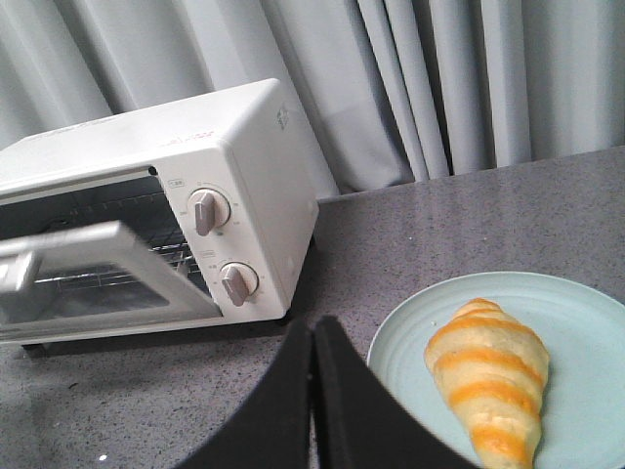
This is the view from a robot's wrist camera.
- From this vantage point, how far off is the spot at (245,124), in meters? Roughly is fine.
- approximately 0.42 meters
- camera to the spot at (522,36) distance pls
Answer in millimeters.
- approximately 600 millimeters
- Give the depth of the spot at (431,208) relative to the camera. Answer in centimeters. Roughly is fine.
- approximately 61 centimeters
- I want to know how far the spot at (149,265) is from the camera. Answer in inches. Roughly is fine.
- approximately 15 inches
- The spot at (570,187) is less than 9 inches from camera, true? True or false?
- false
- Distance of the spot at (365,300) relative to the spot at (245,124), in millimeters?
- approximately 209 millimeters
